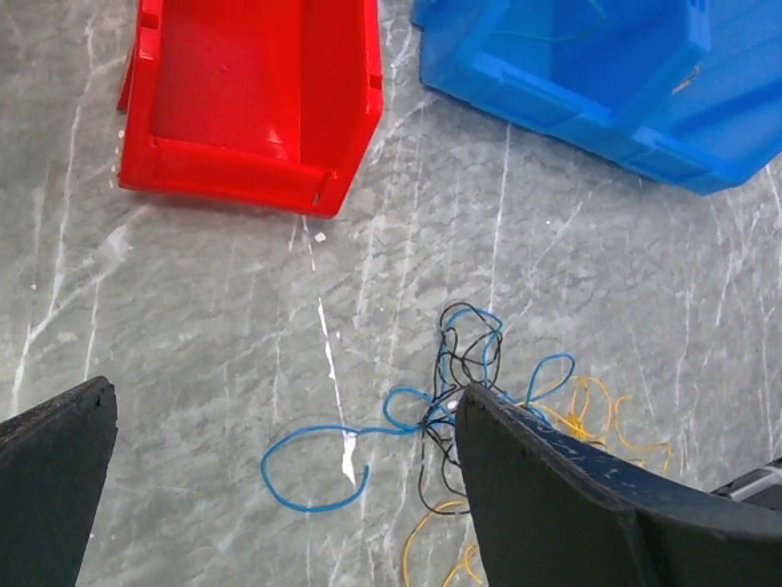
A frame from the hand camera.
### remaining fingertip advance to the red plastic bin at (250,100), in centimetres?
24.1

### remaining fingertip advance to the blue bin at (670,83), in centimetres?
29.1

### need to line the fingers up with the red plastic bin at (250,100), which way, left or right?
left

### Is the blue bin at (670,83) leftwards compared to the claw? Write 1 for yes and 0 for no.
0

